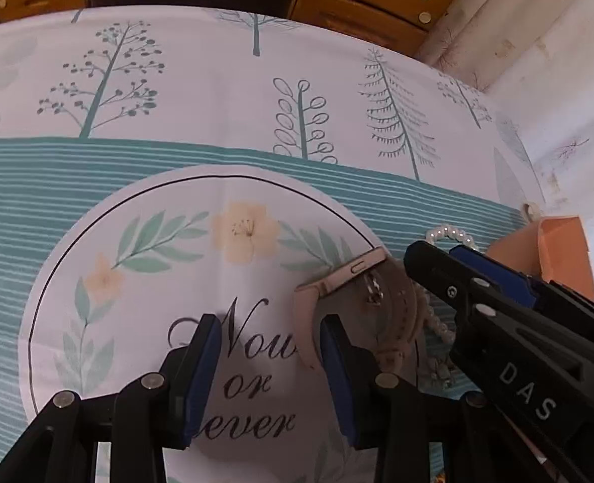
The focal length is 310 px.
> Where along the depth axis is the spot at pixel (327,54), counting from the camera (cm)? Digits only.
22.0
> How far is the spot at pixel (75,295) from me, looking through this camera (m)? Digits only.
0.111
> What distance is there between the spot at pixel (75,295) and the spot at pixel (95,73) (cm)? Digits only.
14.7
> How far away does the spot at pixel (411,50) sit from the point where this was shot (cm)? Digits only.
65.8
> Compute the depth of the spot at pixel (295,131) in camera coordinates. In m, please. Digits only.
0.178
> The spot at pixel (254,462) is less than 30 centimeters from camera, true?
Yes
